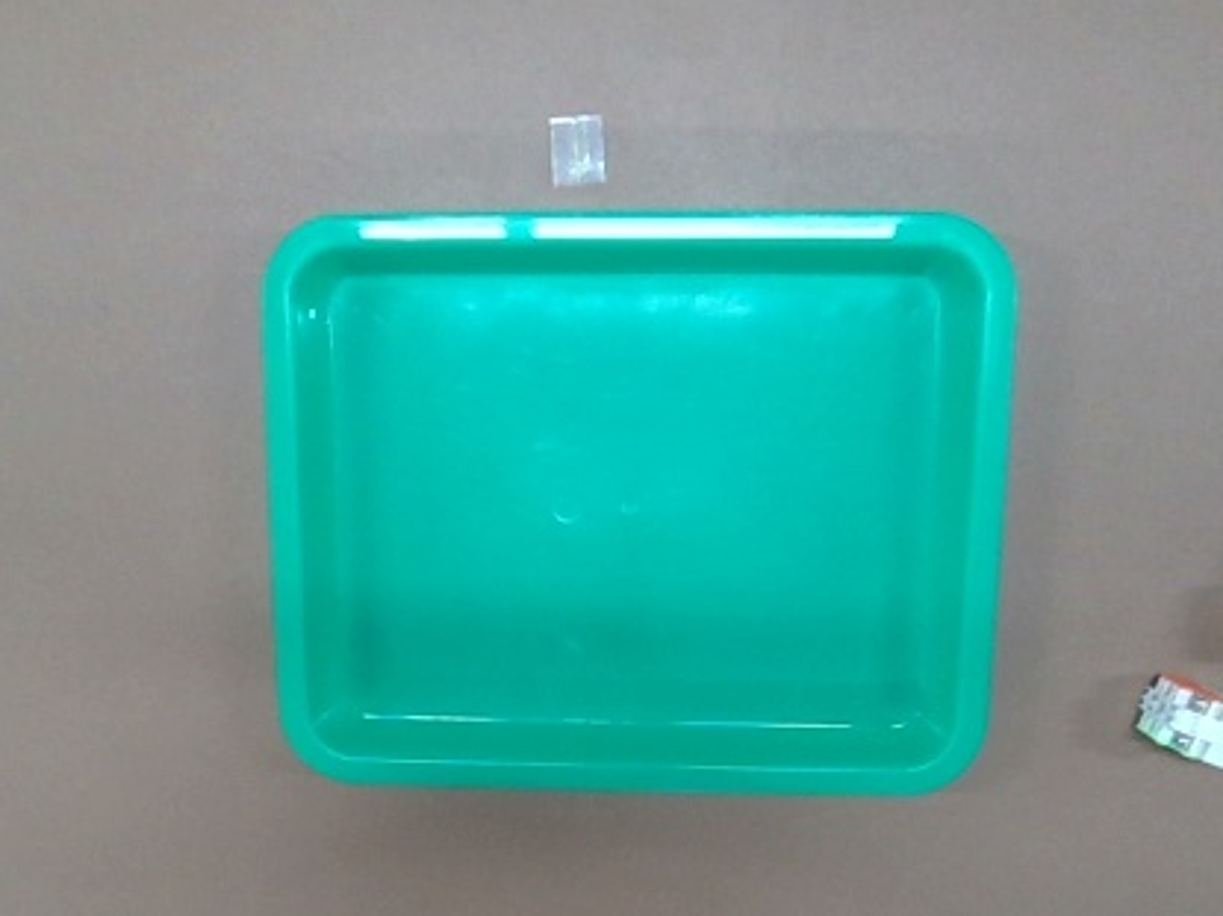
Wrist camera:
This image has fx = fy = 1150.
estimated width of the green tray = 33.1 cm
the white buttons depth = 53.4 cm
